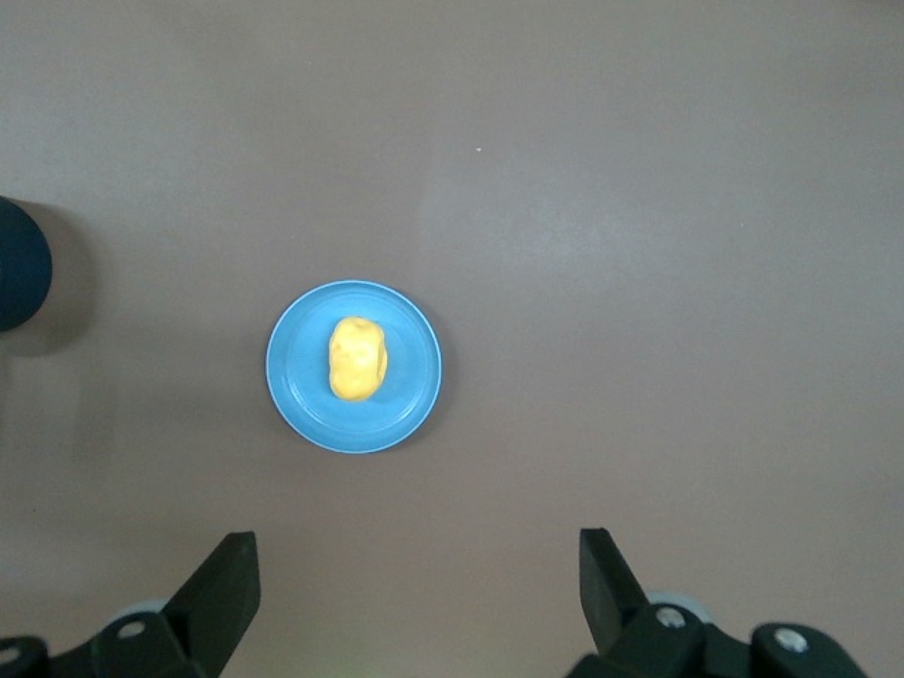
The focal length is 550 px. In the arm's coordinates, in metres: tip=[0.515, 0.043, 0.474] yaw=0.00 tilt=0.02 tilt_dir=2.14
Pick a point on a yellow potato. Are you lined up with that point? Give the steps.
Yellow potato: at (359, 359)
Where the gripper would land: (446, 351)
Offset right in the picture ≈ -0.093 m
Offset up in the picture ≈ -0.001 m
Picture right, in the arm's axes = (cos(yaw), sin(yaw)) = (cos(0.00), sin(0.00)) = (1.000, 0.000)
Picture up, in the arm's axes = (-sin(yaw), cos(yaw)) = (0.000, 1.000)
Move = offset right × picture right + offset up × picture up = -0.093 × (1.000, 0.000) + (-0.001) × (0.000, 1.000) = (-0.093, -0.001) m
Goal = tip + move = (0.515, 0.043) + (-0.093, -0.001) = (0.422, 0.042) m
Distance to move = √((-0.093)² + (-0.001)²) = 0.093 m
Lined up (within 0.02 m)? 0.093 ≥ 0.02, so no
